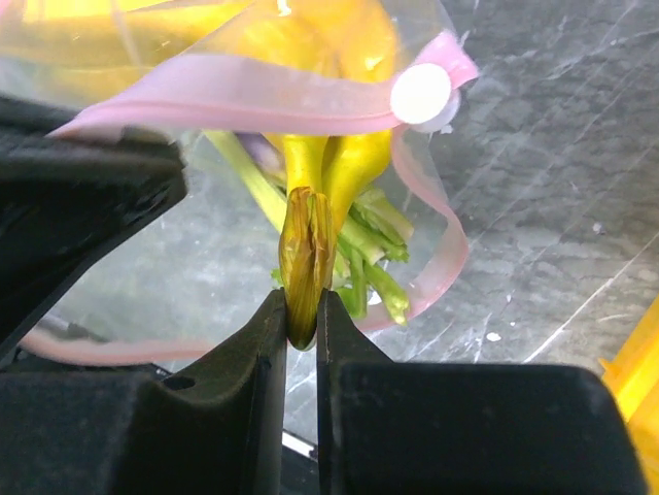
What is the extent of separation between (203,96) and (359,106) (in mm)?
42

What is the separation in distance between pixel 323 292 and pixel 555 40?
241 mm

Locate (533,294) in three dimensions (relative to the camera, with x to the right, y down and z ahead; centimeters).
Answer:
(13.3, 3.1, 29.2)

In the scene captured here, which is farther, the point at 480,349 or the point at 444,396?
the point at 480,349

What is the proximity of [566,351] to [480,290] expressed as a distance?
66 millimetres

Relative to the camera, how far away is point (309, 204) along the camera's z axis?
0.421ft

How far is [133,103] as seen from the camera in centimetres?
8.9

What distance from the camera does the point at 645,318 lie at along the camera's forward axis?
0.265 m

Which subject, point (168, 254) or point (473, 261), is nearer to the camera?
point (473, 261)

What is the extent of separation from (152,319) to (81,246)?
306 mm

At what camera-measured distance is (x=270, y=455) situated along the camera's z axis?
0.098 m

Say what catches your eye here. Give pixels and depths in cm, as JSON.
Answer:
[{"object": "brown banana stem", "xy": [307, 248], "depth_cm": 12.8}, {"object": "zipper", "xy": [219, 98], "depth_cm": 9.3}]

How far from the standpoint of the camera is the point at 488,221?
0.295 metres

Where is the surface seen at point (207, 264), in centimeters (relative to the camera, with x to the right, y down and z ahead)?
(-9.9, 1.4, 36.0)

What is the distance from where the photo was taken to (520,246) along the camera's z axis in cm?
29.1

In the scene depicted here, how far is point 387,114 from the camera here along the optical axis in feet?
0.387

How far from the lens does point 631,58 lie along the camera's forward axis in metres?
0.262

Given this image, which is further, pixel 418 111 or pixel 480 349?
pixel 480 349
